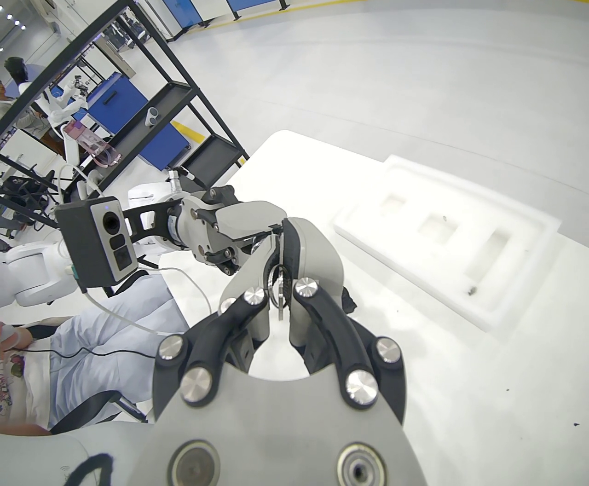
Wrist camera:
Depth to the point at 220,333, please.
Answer: About 7.3cm.
Depth of the point at 259,115 from the viewer?
Answer: About 197.4cm.
how far is it the point at 259,115 to the point at 503,330
Answer: About 213.6cm.
